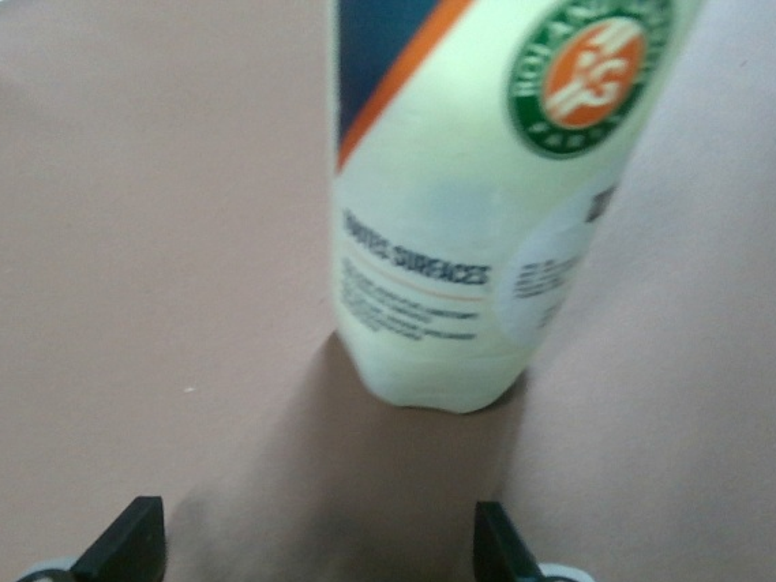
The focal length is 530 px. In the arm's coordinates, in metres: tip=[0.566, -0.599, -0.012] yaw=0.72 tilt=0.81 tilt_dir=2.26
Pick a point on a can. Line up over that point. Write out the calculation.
Can: pixel (472, 206)
Spot straight below the gripper: (320, 532)
Error right in the image ≈ 0.033 m
Error up in the image ≈ 0.031 m
Image right, in the arm's axes = (cos(yaw), sin(yaw)) = (cos(0.72), sin(0.72)) = (0.752, 0.659)
Image up, in the arm's axes = (-sin(yaw), cos(yaw)) = (-0.659, 0.752)
Move = error right × image right + error up × image up = 0.033 × (0.752, 0.659) + 0.031 × (-0.659, 0.752) = (0.004, 0.045) m
Target = tip + move = (0.566, -0.599) + (0.004, 0.045) = (0.570, -0.554) m
Length of the move = √(0.004² + 0.045²) = 0.045 m
Lined up already (within 0.02 m)? 0.045 ≥ 0.02, so no
